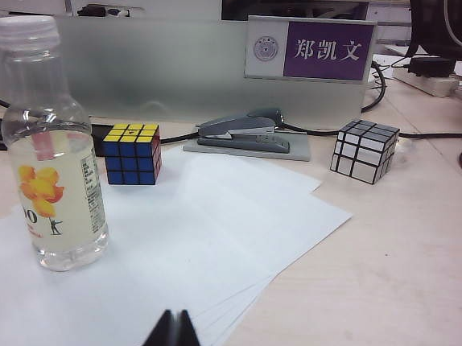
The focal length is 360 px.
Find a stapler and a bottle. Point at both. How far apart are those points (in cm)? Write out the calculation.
Stapler: at (245, 133), depth ≈ 52.6 cm
Bottle: at (52, 153), depth ≈ 26.7 cm
Gap in the image plane ≈ 17.1 cm
Depth gap = 52.6 − 26.7 = 25.9 cm
Distance = √(gap in the image plane² + depth gap²) = √(17.1² + 25.9²) = 31.0 cm
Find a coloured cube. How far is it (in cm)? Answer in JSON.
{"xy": [133, 151], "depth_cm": 42.4}
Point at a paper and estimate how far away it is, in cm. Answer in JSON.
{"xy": [181, 247], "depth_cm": 34.5}
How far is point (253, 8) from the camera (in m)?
0.676
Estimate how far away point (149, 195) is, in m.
0.424
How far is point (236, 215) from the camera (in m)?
0.392
